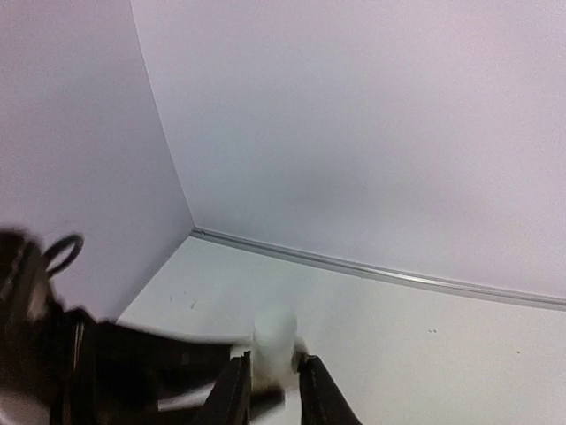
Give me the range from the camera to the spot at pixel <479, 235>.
0.505 m
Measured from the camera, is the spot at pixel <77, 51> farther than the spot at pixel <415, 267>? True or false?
false
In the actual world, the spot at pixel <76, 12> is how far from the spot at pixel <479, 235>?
0.887 m
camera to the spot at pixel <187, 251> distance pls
0.775 m
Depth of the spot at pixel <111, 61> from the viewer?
0.511 m
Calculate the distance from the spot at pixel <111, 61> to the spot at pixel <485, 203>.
0.776 m
